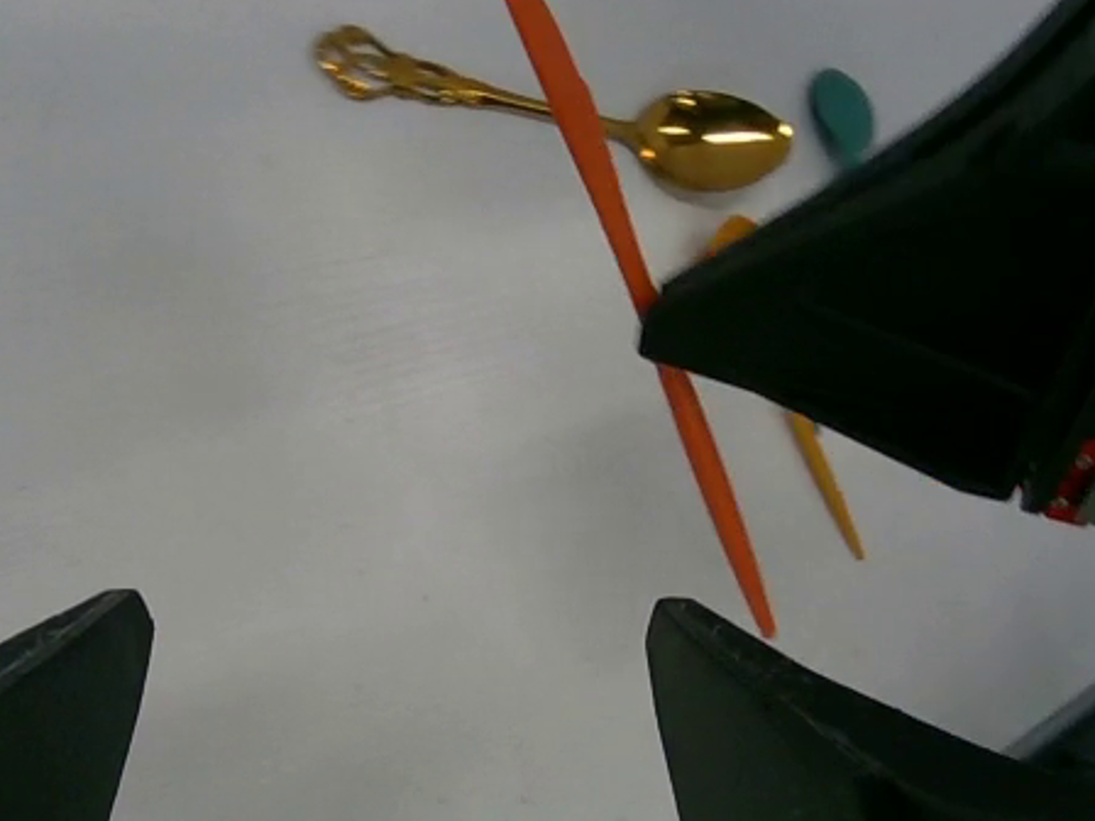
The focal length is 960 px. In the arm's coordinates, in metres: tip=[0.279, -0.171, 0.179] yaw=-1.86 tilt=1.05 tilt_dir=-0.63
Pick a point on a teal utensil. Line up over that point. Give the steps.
Teal utensil: at (842, 113)
Where the gripper would land: (148, 594)
Error right in the picture: about 0.307 m
Error up in the picture: about 0.220 m
Picture right, in the arm's axes = (cos(yaw), sin(yaw)) = (cos(-1.86), sin(-1.86)) = (-0.285, -0.958)
Picture up, in the arm's axes = (-sin(yaw), cos(yaw)) = (0.958, -0.285)
Move = error right * picture right + error up * picture up = 0.307 * (-0.285, -0.958) + 0.220 * (0.958, -0.285) = (0.123, -0.357) m
Goal = tip + move = (0.279, -0.171) + (0.123, -0.357) = (0.402, -0.528) m
Length of the move = sqrt(0.123^2 + (-0.357)^2) = 0.378 m
Lined up already (within 0.02 m)? 0.378 >= 0.02, so no
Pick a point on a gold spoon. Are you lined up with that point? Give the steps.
Gold spoon: at (712, 140)
Where the gripper would land: (148, 594)
Error right in the picture: about 0.212 m
Error up in the picture: about 0.180 m
Picture right, in the arm's axes = (cos(yaw), sin(yaw)) = (cos(-1.86), sin(-1.86)) = (-0.285, -0.958)
Picture up, in the arm's axes = (-sin(yaw), cos(yaw)) = (0.958, -0.285)
Move = error right * picture right + error up * picture up = 0.212 * (-0.285, -0.958) + 0.180 * (0.958, -0.285) = (0.112, -0.254) m
Goal = tip + move = (0.279, -0.171) + (0.112, -0.254) = (0.391, -0.425) m
Length of the move = sqrt(0.112^2 + (-0.254)^2) = 0.278 m
Lined up (within 0.02 m)? 0.278 >= 0.02, so no
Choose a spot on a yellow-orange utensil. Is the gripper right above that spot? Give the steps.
Yellow-orange utensil: at (822, 480)
Where the gripper would land: (148, 594)
Error right in the picture: about 0.298 m
Error up in the picture: about 0.049 m
Picture right, in the arm's axes = (cos(yaw), sin(yaw)) = (cos(-1.86), sin(-1.86)) = (-0.285, -0.958)
Picture up, in the arm's axes = (-sin(yaw), cos(yaw)) = (0.958, -0.285)
Move = error right * picture right + error up * picture up = 0.298 * (-0.285, -0.958) + 0.049 * (0.958, -0.285) = (-0.038, -0.299) m
Goal = tip + move = (0.279, -0.171) + (-0.038, -0.299) = (0.241, -0.470) m
Length of the move = sqrt((-0.038)^2 + (-0.299)^2) = 0.301 m
Lined up (within 0.02 m)? 0.301 >= 0.02, so no
